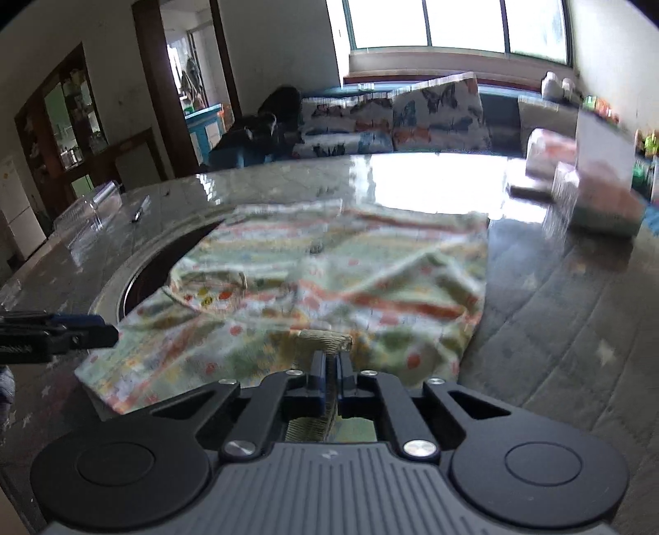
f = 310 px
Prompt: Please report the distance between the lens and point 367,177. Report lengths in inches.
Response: 17.7 inches

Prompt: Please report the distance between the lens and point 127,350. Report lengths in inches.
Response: 8.4 inches

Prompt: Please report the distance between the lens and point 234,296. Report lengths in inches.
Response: 10.7 inches

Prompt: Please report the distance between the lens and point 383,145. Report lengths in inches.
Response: 61.5 inches

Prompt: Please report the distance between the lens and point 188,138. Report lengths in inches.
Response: 95.6 inches

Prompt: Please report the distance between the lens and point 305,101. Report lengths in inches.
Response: 66.8 inches

